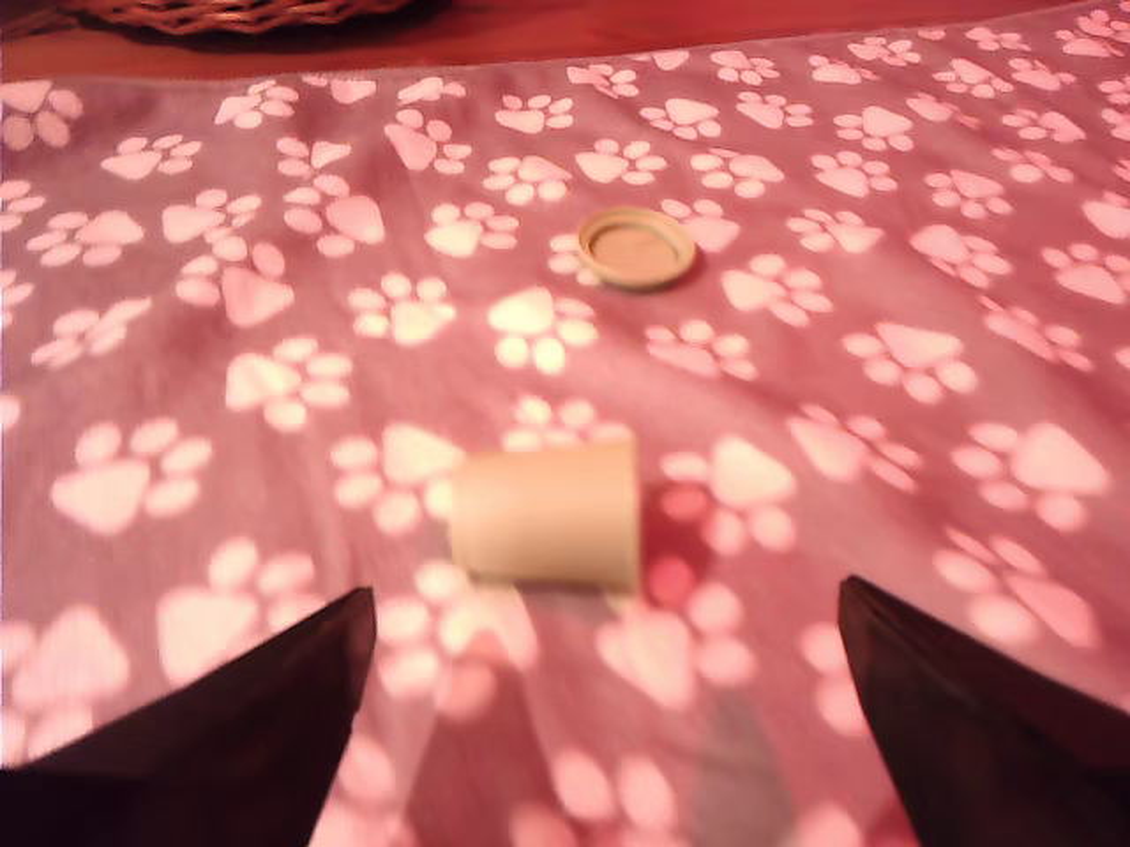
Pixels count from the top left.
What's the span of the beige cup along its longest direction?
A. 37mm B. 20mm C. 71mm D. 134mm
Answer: A. 37mm
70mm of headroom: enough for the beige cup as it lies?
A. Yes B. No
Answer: A. Yes
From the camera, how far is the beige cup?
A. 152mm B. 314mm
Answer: A. 152mm
